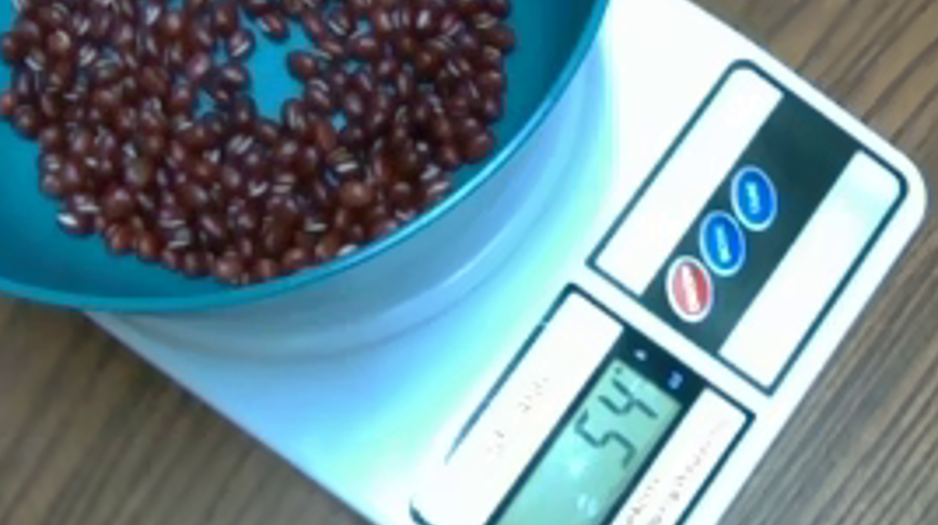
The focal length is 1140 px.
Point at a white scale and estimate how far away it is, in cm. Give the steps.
Pixel: (533, 383)
Opposite edges: (349, 502), (703, 15)
Apparent size = √((703 - 349)² + (502 - 15)²) = 602 px
Actual size ≈ 15.0 cm
Depth = focal length × actual size / apparent size = 1140 × 15.0 / 602 = 28.4 cm
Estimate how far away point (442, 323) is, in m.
0.27
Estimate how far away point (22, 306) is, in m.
0.29
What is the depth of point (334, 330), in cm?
26.1
